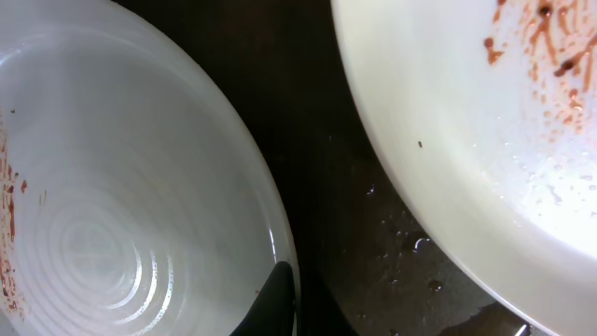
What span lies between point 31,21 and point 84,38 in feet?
0.077

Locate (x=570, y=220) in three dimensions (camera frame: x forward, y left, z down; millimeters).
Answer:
(74, -68, 13)

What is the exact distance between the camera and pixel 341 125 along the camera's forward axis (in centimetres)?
9.2

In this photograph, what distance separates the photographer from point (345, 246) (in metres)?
0.098

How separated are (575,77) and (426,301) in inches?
2.81

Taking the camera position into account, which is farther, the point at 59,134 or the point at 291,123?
the point at 59,134

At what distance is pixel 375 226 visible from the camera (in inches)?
3.73

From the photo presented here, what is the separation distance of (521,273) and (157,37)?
126 mm

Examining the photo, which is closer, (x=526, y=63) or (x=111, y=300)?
(x=526, y=63)

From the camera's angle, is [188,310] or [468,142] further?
[188,310]

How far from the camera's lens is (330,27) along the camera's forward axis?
9.0 centimetres

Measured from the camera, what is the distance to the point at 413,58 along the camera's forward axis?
68 millimetres

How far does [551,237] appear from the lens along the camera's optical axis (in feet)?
0.246

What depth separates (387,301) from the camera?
9.8 centimetres

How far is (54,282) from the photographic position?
12.6 centimetres

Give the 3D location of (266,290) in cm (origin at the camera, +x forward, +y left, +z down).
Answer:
(7.4, 0.7, 3.0)

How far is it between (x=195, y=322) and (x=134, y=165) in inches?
2.44
